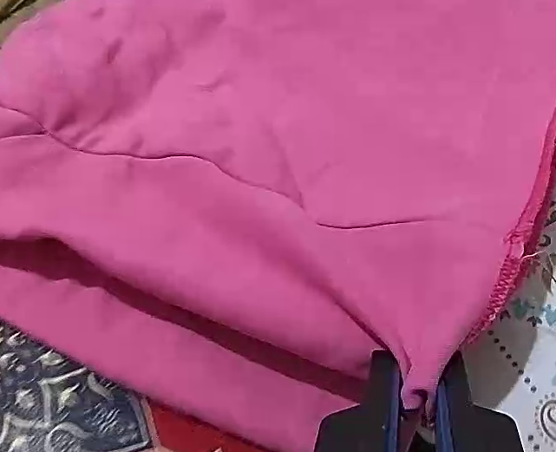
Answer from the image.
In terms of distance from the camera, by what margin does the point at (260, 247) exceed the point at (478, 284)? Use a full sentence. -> Seen from the camera, the point at (260, 247) lies further off than the point at (478, 284) by about 2.2 cm.
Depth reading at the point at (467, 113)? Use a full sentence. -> From where the picture was taken, the point at (467, 113) is about 18.4 cm away.
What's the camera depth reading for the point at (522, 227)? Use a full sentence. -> The point at (522, 227) has a depth from the camera of 13.9 cm.
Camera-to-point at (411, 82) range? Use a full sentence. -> The point at (411, 82) is at a depth of 20.1 cm.
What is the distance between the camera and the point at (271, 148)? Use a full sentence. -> From where the picture was taken, the point at (271, 148) is about 18.2 cm away.
